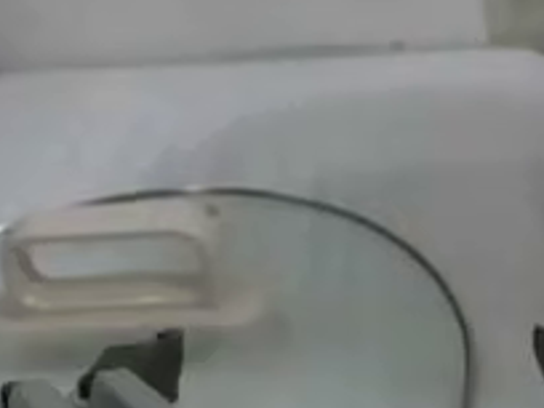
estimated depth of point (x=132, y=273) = 356 millimetres
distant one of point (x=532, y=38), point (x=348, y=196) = point (x=348, y=196)
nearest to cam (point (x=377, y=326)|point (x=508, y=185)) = point (x=377, y=326)
